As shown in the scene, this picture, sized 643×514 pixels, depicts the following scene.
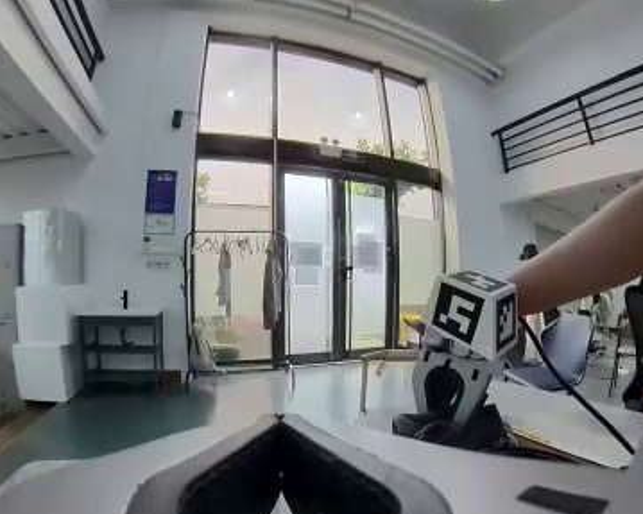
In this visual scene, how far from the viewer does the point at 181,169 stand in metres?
2.416

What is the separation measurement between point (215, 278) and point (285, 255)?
2.642ft

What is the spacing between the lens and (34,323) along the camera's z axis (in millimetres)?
1394

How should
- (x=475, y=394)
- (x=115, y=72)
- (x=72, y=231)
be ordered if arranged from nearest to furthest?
(x=475, y=394) → (x=72, y=231) → (x=115, y=72)

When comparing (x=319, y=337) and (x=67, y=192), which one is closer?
(x=67, y=192)

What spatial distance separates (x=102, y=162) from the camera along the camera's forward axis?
2.105 meters

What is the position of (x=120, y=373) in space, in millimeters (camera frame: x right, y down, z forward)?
(-1791, 1038, 1891)

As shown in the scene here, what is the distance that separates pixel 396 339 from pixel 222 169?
9.845ft

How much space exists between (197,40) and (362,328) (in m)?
4.075

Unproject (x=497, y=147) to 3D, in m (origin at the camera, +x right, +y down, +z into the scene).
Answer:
(2.990, -1.869, 4.207)

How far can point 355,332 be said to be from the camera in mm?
3301

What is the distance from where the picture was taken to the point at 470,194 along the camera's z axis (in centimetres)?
383.7

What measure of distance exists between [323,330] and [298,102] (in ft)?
9.353

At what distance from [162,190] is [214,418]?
83.02 inches

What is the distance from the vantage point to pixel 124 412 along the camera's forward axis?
4.965 feet

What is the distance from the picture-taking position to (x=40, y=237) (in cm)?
155.6

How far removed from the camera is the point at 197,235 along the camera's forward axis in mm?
2624

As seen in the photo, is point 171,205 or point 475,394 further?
point 171,205

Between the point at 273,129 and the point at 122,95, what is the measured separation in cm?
172.7

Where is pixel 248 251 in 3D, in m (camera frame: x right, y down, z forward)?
(-0.775, -0.064, 2.799)

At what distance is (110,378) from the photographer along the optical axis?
176.9 centimetres

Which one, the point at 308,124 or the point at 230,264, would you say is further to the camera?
the point at 308,124

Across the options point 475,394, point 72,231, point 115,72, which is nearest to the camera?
point 475,394
